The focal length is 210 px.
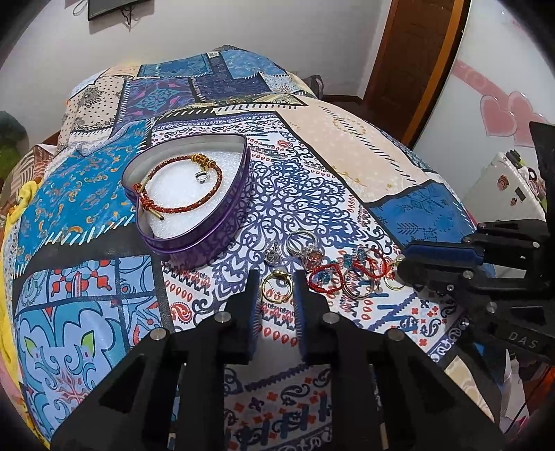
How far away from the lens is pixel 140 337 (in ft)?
0.308

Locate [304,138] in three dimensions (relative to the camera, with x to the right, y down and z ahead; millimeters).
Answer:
(31, -104, 244)

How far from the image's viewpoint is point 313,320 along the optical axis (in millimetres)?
79

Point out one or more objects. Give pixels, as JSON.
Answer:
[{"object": "wooden door", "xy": [412, 58]}]

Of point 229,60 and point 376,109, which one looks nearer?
point 229,60

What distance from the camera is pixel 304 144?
231 millimetres

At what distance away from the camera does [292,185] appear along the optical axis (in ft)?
0.591

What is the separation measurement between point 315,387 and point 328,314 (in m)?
0.047

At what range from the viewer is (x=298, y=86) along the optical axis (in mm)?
582

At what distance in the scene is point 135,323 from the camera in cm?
9.8

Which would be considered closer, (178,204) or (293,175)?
(178,204)

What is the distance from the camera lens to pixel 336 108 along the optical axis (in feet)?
1.124

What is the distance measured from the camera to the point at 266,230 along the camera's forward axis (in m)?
0.145

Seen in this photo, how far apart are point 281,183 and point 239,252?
0.248 ft

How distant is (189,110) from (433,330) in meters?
0.347

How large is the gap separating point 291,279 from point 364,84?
2319mm

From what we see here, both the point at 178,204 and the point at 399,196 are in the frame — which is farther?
the point at 399,196

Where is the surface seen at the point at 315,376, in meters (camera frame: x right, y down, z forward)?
(0.019, 0.079, 0.088)
